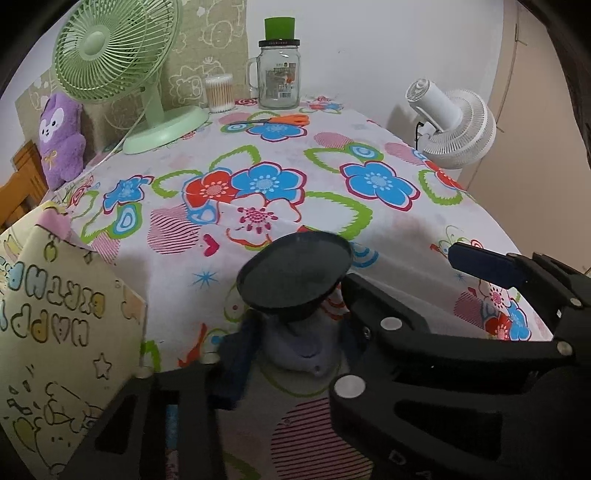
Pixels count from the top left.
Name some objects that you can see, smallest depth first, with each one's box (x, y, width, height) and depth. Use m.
1. glass mason jar: [246, 39, 54, 70]; 0.286 m
2. orange scissors: [227, 114, 83, 13]; 0.308 m
3. cotton swab container: [205, 73, 30, 40]; 0.326 m
4. white electric fan: [406, 79, 90, 90]; 0.422 m

